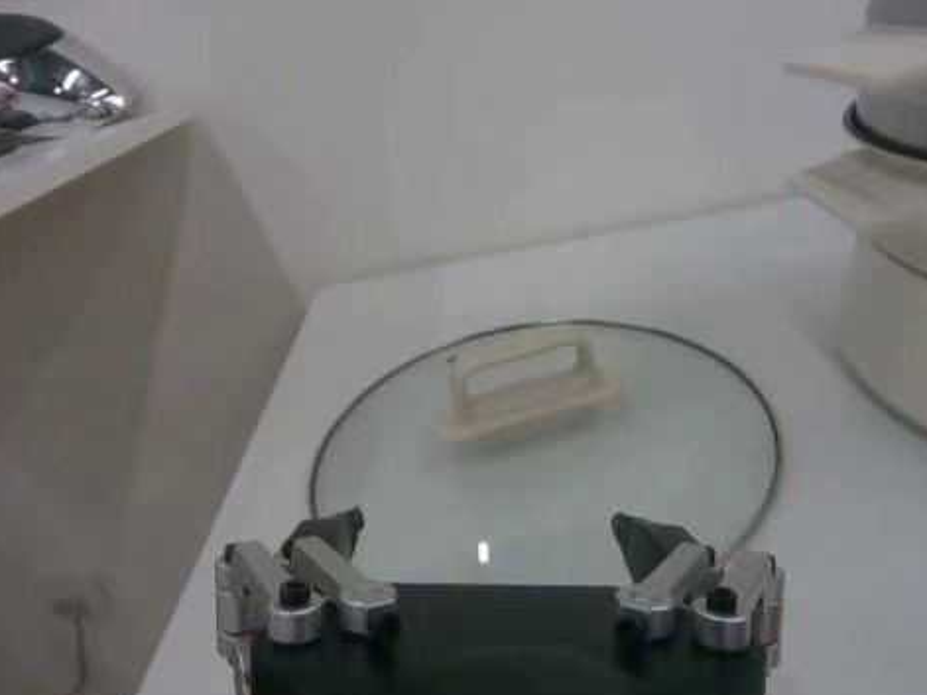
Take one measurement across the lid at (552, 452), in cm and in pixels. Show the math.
Actual size ≈ 28.2 cm
Endpoints: (319, 452), (780, 452)
Size in the image = 780 - 319 = 461 px
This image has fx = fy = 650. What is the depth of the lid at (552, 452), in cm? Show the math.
Depth = focal length · actual size / size in the image = 650 · 28.2 / 461 = 39.8 cm
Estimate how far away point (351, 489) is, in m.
0.398
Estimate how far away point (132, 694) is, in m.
1.064
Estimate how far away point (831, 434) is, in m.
0.361
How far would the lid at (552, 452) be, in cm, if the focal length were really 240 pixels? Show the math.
Depth = focal length · actual size / size in the image = 240 · 28.2 / 461 = 14.7 cm
